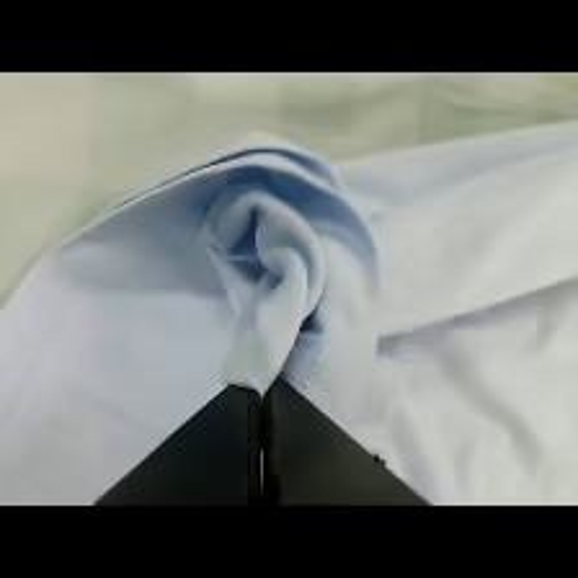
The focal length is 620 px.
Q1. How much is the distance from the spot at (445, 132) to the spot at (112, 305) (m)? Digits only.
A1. 0.194

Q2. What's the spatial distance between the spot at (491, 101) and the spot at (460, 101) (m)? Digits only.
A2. 0.023

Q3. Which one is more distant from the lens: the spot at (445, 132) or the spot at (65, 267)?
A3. spot at (445, 132)

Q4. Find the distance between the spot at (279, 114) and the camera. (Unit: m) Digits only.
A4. 0.274

